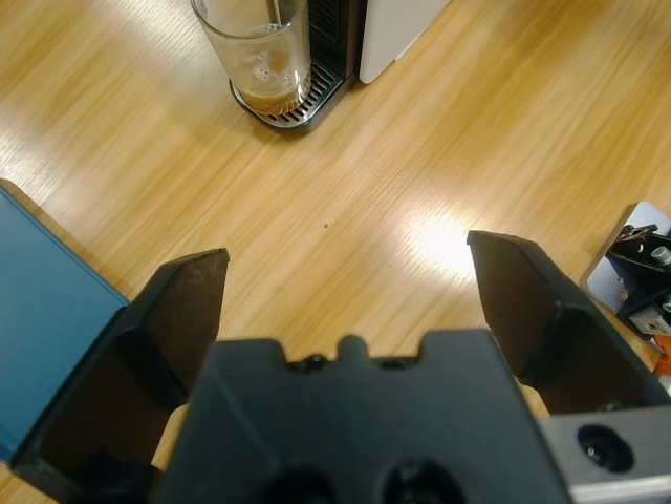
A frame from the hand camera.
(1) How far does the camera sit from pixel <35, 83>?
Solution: 28.6 centimeters
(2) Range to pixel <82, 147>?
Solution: 28.3 centimeters
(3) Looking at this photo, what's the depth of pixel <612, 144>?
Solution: 30.6 centimeters
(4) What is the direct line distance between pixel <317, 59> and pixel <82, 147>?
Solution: 23.0 centimeters
